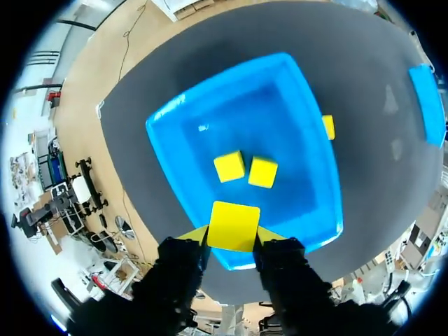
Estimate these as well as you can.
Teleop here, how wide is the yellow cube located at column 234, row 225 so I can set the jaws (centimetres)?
3.3 centimetres.
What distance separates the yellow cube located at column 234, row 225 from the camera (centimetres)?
9.4 centimetres.
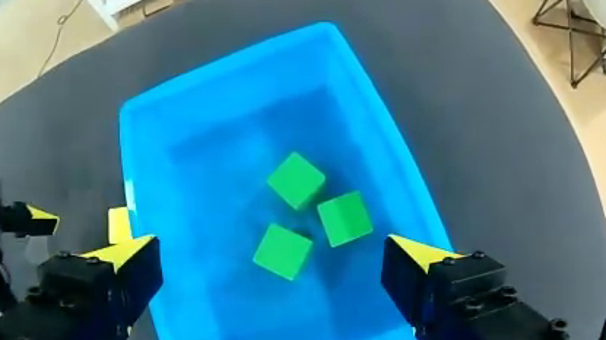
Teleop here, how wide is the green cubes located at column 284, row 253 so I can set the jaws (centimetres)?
3.2 centimetres.
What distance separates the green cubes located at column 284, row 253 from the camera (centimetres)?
18.6 centimetres.
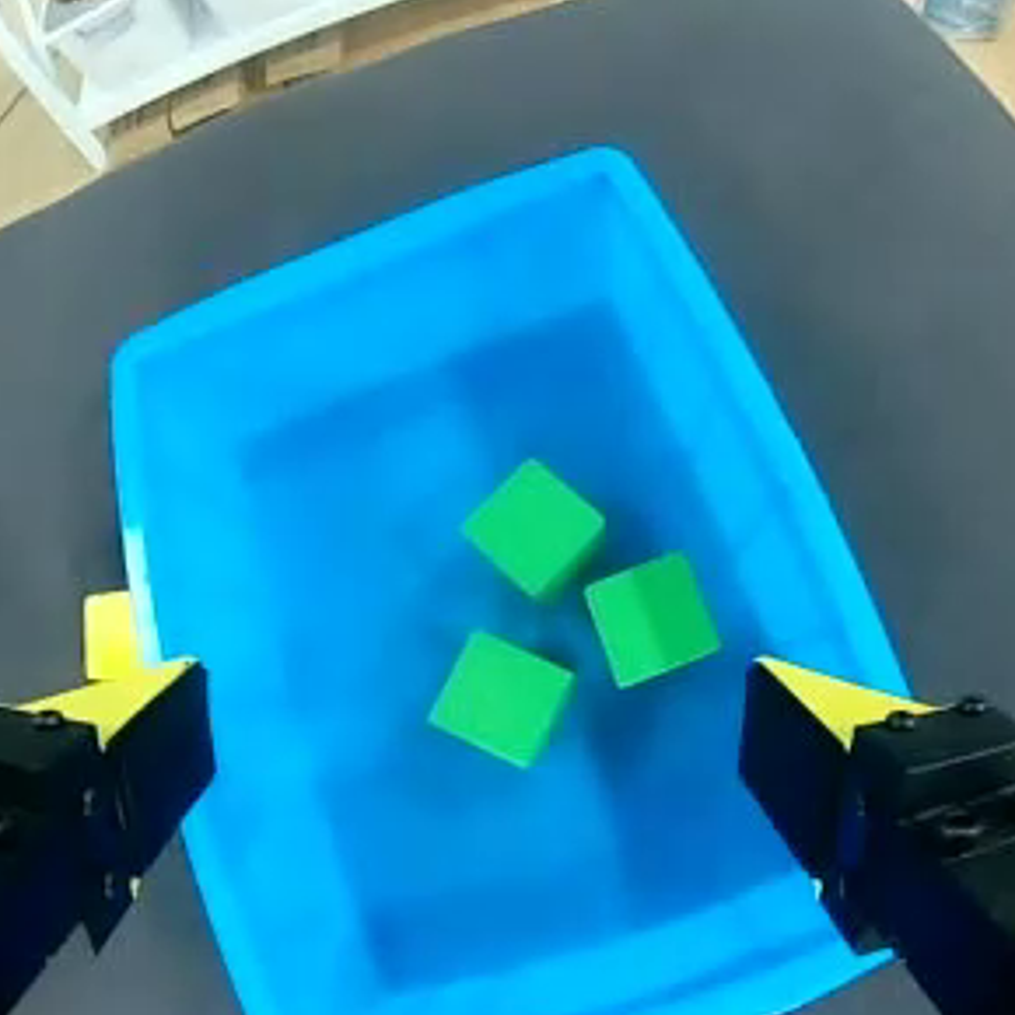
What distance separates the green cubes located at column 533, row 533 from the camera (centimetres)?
20.3 centimetres.
